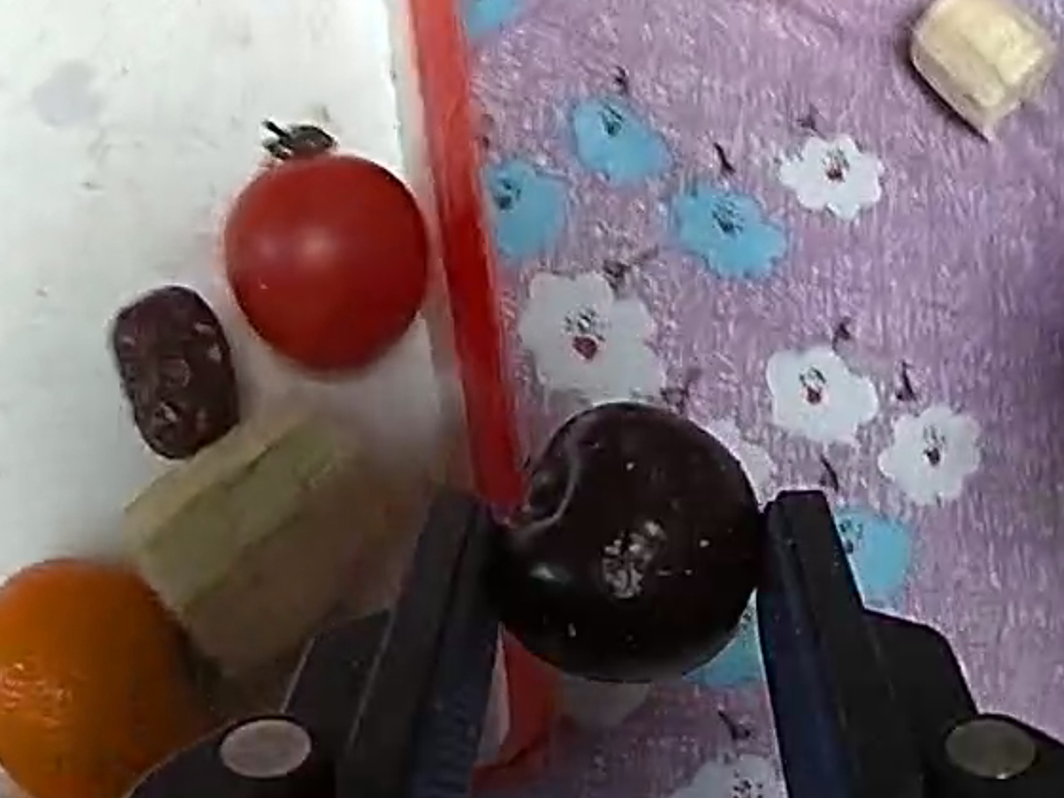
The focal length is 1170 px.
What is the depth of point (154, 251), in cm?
18.5
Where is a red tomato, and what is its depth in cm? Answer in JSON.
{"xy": [327, 261], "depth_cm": 16.8}
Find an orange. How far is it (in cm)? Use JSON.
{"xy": [76, 679], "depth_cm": 12.8}
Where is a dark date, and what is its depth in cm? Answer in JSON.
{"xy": [175, 371], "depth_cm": 16.4}
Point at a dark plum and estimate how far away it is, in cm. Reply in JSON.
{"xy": [622, 570], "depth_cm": 10.8}
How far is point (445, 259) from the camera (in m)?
0.18
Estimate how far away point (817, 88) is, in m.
0.24
